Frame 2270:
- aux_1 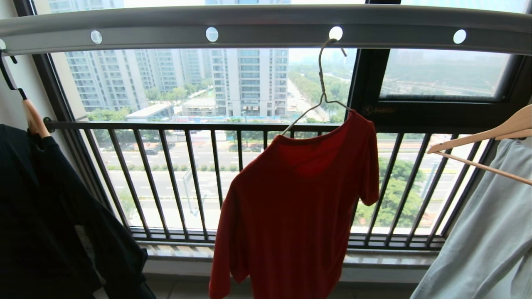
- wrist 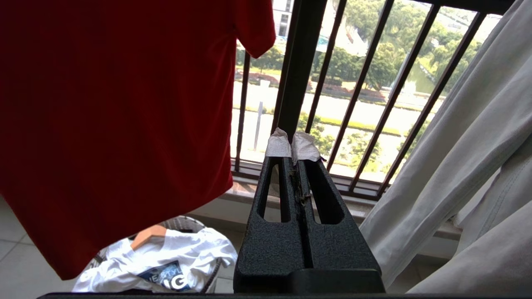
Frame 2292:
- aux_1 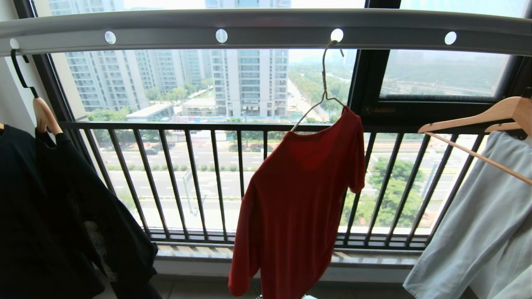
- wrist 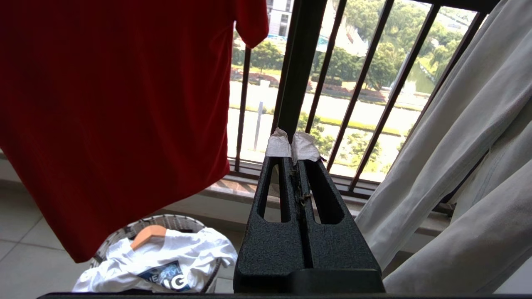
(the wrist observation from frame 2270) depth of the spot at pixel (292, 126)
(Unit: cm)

103.5 cm

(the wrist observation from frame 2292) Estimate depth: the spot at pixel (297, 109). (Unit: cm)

97.7 cm

